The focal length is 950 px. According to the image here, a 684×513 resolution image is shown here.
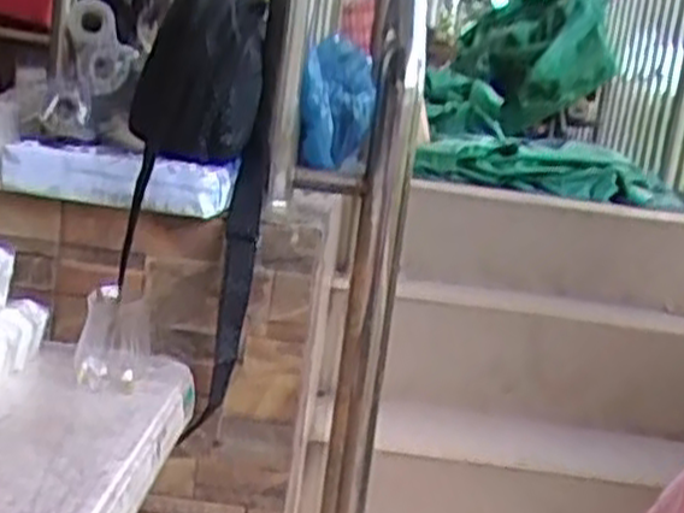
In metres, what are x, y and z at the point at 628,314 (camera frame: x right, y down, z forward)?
(0.611, 0.125, 2.042)

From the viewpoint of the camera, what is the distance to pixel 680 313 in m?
2.10

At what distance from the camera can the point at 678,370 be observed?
191.9cm

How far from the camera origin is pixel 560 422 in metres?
1.79

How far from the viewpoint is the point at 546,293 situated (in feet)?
6.63

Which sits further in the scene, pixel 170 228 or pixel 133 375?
pixel 170 228

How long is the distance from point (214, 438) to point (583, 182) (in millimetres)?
1709

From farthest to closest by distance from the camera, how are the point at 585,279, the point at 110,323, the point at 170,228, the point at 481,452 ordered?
1. the point at 585,279
2. the point at 481,452
3. the point at 170,228
4. the point at 110,323

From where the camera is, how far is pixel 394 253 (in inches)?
41.90

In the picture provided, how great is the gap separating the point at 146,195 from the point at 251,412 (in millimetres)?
251

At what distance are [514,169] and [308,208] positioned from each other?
59.06 inches

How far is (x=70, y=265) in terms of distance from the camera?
37.66 inches

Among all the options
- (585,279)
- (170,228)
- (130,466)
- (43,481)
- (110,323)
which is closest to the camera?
(43,481)

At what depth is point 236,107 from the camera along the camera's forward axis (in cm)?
93.2

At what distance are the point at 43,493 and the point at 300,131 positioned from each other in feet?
1.78

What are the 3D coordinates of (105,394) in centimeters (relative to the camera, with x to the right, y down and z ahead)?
(-18.6, 10.8, 74.3)

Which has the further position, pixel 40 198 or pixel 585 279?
pixel 585 279

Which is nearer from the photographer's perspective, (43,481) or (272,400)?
(43,481)

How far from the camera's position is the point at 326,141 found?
1.03m

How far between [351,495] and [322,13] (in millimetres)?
541

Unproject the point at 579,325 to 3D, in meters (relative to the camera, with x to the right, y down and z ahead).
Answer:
(0.490, 0.143, 1.965)

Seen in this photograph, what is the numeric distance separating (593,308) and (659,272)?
22.7cm

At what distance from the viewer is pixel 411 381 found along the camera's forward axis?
1.67 m
